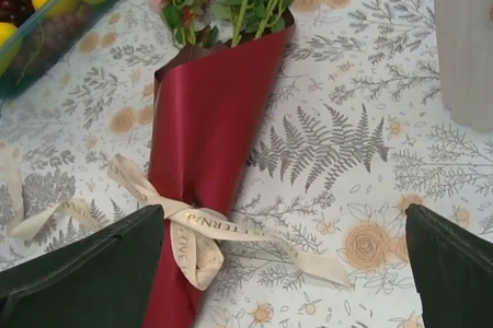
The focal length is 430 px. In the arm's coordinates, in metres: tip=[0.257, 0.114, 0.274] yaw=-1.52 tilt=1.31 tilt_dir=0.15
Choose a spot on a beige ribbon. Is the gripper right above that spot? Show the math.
Beige ribbon: pixel (197, 230)
Spot straight below the gripper: (396, 296)
Error right in the picture ≈ -0.161 m
Error up in the picture ≈ 0.056 m
Picture right, in the arm's axes = (cos(yaw), sin(yaw)) = (cos(-1.52), sin(-1.52)) = (0.051, -0.999)
Picture up, in the arm's axes = (-sin(yaw), cos(yaw)) = (0.999, 0.051)
Move = error right × picture right + error up × picture up = -0.161 × (0.051, -0.999) + 0.056 × (0.999, 0.051) = (0.048, 0.164) m
Target = tip + move = (0.257, 0.114) + (0.048, 0.164) = (0.305, 0.278) m
Distance to move = √(0.048² + 0.164²) = 0.171 m
Lined up (within 0.02 m)? 0.171 ≥ 0.02, so no
